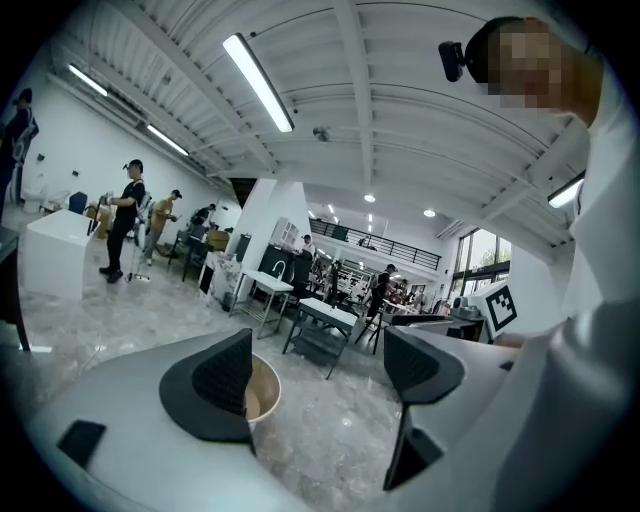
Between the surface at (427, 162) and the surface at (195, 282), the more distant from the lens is the surface at (195, 282).
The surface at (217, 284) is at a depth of 2.1 metres.
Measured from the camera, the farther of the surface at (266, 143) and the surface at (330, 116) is the surface at (266, 143).
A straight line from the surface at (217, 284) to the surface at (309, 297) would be 1.6 metres long.
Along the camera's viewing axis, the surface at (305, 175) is 2.6 metres out.
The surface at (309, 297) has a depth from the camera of 2.6 metres.
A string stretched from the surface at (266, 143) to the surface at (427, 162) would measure 2.6 metres.
